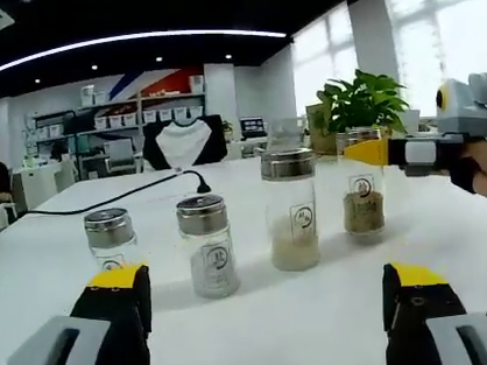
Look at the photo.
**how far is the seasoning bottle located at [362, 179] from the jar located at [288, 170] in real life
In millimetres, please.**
93 mm.

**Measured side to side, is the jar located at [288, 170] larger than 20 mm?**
Yes.

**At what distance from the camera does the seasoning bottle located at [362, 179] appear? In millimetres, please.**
260 mm.

